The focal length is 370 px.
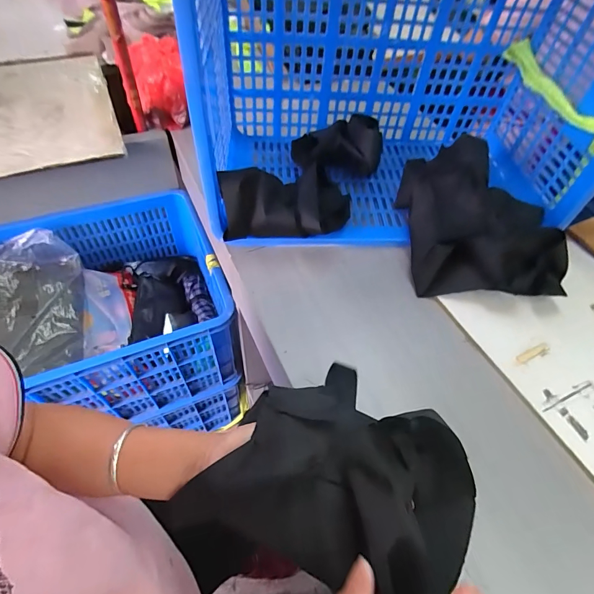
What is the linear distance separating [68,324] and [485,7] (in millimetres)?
998

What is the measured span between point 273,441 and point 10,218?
85.2 centimetres

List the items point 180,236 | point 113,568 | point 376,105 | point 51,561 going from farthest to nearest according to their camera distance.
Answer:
point 180,236 > point 376,105 > point 113,568 > point 51,561

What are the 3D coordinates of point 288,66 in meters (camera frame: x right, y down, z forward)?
(-0.017, -0.424, 0.678)

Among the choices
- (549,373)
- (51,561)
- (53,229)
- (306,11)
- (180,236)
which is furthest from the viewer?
(180,236)

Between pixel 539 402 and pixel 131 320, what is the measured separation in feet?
2.70

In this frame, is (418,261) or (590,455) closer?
(590,455)

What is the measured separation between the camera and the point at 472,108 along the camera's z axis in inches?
30.00

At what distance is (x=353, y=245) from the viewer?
2.069ft

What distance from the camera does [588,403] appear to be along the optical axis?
1.595 ft

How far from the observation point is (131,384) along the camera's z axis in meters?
0.76

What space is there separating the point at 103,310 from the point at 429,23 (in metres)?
0.88

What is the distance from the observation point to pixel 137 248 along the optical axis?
966mm

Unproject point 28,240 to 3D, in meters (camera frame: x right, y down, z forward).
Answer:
(-0.590, -0.125, 0.808)

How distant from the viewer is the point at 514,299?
22.90 inches

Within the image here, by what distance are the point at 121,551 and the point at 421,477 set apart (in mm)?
272

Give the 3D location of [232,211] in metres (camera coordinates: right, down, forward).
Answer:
(-0.099, -0.131, 0.562)

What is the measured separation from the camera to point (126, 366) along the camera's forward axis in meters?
0.69

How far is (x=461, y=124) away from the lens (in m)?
0.79

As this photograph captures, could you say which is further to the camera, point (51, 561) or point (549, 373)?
point (549, 373)

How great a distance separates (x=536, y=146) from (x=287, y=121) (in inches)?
18.66

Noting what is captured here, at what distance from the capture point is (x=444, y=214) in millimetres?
582

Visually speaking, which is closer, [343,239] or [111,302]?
[343,239]
